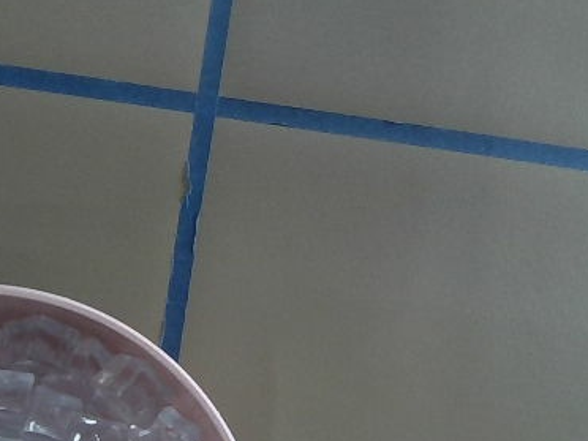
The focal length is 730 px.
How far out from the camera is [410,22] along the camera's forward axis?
36.9 cm

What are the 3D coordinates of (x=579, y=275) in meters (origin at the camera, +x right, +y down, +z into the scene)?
(0.139, 0.027, 0.366)

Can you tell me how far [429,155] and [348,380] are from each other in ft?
0.380

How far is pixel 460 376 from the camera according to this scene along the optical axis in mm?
356

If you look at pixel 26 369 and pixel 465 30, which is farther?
pixel 465 30

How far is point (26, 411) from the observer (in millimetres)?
285

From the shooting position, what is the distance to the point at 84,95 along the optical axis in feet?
1.153

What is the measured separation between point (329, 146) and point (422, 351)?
10.9 centimetres

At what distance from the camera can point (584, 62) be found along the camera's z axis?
376mm

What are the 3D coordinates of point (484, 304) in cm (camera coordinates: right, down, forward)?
(9.2, 4.1, 36.0)

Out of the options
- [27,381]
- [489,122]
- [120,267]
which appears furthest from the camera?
[489,122]

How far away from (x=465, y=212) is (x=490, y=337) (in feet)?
0.203

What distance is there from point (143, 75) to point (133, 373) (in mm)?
148

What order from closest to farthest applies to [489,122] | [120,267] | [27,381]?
[27,381], [120,267], [489,122]

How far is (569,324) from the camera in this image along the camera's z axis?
0.363 meters

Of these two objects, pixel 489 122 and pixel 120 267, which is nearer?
pixel 120 267

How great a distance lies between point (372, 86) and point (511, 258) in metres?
0.108

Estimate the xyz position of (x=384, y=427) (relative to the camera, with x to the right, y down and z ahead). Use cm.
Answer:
(4.4, 10.0, 35.0)

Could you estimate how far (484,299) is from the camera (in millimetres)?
361

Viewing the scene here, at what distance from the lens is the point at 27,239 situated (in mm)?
343

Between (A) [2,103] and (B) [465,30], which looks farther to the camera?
(B) [465,30]

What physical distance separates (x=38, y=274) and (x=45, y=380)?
2.74 inches

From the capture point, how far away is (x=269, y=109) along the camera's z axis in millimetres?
359
